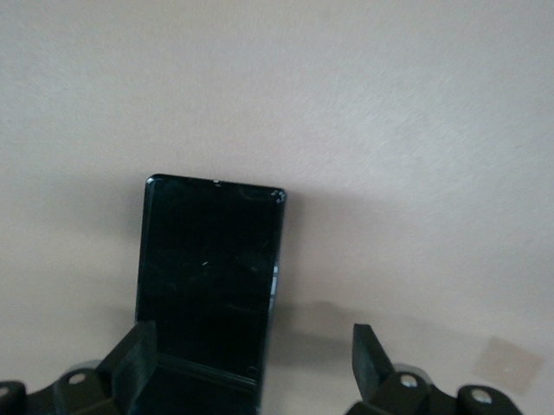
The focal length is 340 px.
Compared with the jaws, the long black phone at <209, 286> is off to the left.
